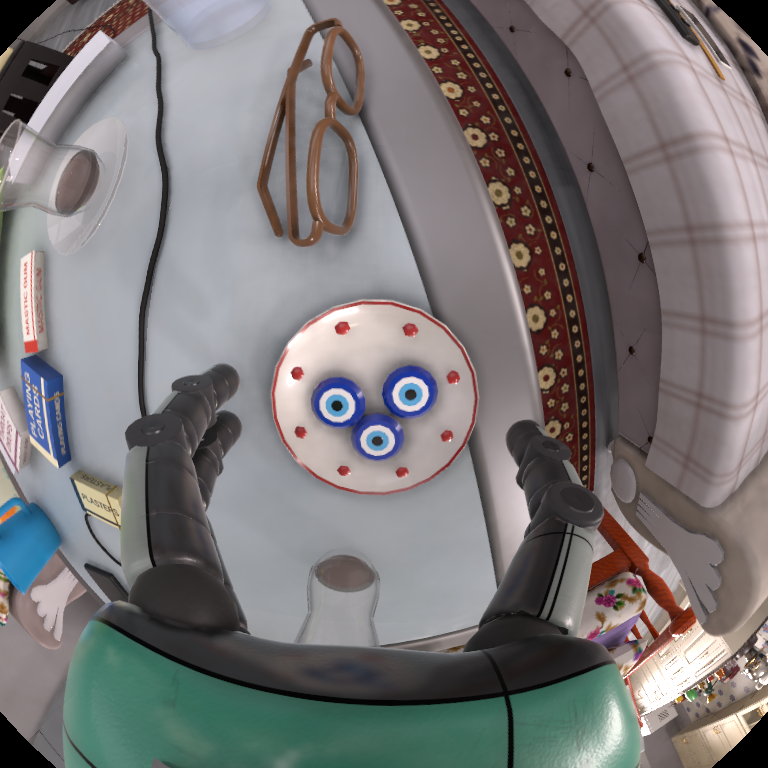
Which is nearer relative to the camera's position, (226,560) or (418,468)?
(418,468)

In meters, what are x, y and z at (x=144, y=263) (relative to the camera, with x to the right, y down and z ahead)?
(-0.145, -0.073, 0.134)

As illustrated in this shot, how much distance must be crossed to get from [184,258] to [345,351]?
109 mm

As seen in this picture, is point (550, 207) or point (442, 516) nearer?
point (442, 516)

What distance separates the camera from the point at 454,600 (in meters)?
0.214

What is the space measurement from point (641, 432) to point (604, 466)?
0.326m

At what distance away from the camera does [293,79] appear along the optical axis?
0.088m

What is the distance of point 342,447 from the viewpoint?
6.36 inches

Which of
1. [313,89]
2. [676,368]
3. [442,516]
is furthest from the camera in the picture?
[676,368]

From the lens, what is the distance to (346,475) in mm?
160

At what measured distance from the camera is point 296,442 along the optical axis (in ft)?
0.503

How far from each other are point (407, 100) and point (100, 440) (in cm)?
31.7

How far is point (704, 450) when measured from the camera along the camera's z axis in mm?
314

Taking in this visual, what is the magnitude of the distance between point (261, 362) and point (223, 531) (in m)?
0.139

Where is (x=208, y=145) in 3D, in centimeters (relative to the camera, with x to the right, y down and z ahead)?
(-10.1, -13.7, 11.6)

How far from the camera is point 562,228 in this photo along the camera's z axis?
58.8 cm

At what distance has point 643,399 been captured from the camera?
1.655ft

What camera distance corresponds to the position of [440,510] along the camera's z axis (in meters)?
0.182

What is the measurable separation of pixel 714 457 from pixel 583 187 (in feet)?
1.936

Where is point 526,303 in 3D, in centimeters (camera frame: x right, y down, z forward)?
(33.4, -18.9, 64.4)

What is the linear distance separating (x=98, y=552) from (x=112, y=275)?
1.109 ft

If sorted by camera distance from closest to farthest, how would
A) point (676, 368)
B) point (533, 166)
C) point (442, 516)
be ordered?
point (442, 516)
point (676, 368)
point (533, 166)

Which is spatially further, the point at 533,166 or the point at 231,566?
the point at 533,166
